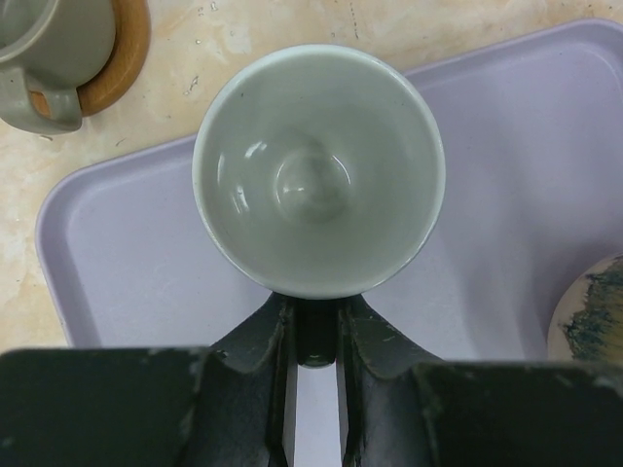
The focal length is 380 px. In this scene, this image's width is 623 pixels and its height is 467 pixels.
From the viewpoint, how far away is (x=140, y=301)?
189mm

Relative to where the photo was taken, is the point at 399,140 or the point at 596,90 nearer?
the point at 399,140

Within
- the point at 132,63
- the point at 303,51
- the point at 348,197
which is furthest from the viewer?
the point at 132,63

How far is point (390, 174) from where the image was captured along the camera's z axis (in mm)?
122

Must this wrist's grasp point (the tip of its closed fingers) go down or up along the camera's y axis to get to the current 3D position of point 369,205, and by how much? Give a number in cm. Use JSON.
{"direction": "up", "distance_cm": 2.9}

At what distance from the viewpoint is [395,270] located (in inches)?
4.01

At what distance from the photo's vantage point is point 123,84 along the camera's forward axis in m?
0.182

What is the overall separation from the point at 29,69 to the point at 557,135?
23.5 cm

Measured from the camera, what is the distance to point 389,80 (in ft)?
0.333

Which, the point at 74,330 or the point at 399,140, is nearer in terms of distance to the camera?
the point at 399,140

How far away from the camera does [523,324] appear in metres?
0.196

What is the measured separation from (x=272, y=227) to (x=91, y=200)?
111 millimetres

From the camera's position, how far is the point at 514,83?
19.1 cm

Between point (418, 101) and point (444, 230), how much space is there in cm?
10.5

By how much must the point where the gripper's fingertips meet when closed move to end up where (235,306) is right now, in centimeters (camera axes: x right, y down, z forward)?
(-4.2, 1.7, 4.2)

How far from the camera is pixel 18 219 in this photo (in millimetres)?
188

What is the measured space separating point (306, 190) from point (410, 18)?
116 mm

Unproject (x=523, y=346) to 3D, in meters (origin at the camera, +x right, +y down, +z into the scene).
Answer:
(0.108, 0.059, 0.196)

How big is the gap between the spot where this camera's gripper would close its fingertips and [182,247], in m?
0.079

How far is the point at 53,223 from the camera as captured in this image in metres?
0.181

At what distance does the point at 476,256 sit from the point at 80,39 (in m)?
0.200

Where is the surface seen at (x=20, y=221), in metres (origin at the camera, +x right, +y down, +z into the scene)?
(-0.148, -0.006, 0.188)

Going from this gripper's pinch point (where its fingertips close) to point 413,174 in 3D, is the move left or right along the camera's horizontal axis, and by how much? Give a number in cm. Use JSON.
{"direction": "right", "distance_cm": 2.8}

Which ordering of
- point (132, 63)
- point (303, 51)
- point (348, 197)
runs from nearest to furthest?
point (303, 51)
point (348, 197)
point (132, 63)

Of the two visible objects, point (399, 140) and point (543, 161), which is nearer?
point (399, 140)

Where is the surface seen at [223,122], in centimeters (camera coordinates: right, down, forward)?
(-2.5, -3.1, 10.3)

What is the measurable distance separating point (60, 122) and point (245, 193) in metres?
0.098
